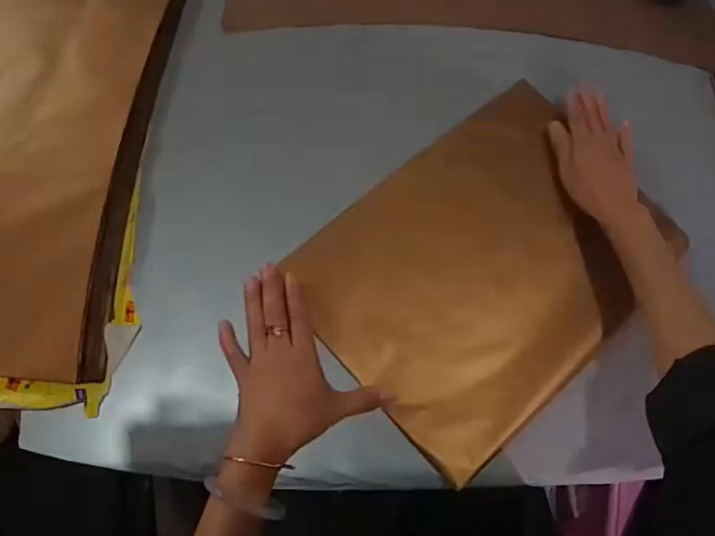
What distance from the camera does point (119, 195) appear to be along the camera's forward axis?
0.476 meters

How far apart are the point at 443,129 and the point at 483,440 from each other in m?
0.300

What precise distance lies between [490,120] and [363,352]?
0.274 m

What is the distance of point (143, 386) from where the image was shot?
0.425 m

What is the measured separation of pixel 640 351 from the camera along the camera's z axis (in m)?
0.445

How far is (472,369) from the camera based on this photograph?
431 millimetres

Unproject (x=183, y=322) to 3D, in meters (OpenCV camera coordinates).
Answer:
(-0.152, 0.045, 0.442)

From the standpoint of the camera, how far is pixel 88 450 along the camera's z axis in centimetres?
40.8

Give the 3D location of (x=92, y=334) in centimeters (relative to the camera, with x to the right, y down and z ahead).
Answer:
(-24.0, 5.3, 43.0)

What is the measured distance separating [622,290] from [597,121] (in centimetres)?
18.0

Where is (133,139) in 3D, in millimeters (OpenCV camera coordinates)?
(-227, -140, 496)

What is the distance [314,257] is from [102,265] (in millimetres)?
200

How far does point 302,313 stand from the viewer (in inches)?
17.36

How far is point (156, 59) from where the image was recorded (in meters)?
0.529

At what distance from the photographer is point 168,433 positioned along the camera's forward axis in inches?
16.27

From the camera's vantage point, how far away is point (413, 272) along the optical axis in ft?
1.494
